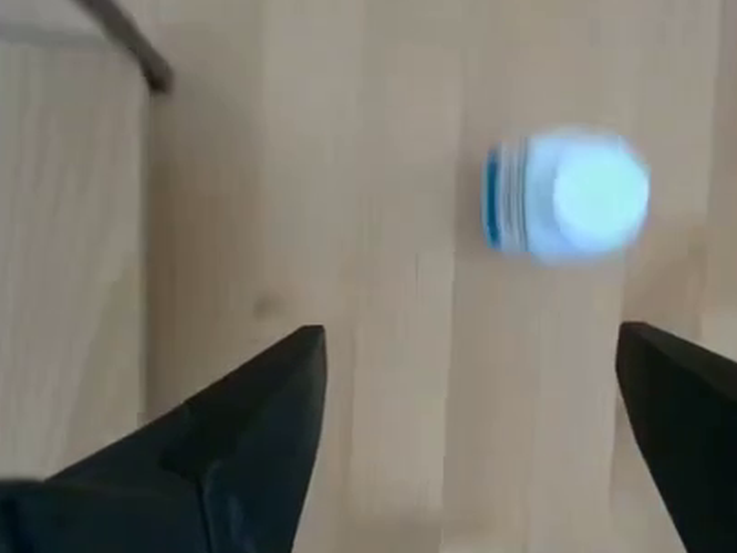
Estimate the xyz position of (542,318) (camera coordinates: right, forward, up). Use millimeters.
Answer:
(90, 301, -21)

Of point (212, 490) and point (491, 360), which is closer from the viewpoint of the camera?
point (212, 490)

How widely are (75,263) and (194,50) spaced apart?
10.9 centimetres

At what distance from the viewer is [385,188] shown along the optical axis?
11.19 inches

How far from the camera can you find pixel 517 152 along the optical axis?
24.9cm

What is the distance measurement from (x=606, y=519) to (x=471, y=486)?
81 mm

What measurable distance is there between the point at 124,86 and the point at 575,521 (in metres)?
0.299

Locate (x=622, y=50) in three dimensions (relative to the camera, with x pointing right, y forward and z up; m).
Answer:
(0.131, 0.291, 0.116)

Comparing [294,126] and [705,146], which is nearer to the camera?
[294,126]

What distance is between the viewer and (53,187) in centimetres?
22.4

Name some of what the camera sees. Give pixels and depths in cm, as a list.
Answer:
- blue label (571,196): 20.9 cm

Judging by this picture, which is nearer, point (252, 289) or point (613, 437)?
point (252, 289)

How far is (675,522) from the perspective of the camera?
0.282ft

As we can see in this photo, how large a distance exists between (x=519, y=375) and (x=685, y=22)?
20.4 centimetres

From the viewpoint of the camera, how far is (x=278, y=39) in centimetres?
27.2

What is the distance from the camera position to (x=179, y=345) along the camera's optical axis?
0.281 meters

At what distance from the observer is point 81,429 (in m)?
0.235

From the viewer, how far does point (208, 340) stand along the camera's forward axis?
11.10 inches
